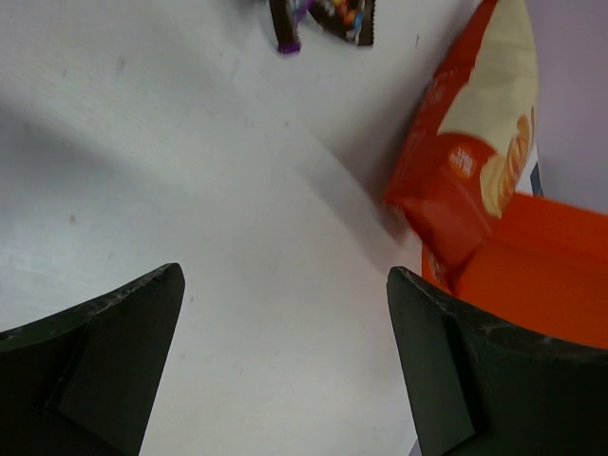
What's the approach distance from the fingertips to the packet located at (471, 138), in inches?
6.1 inches
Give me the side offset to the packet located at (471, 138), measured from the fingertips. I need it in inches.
Right 5.5 inches
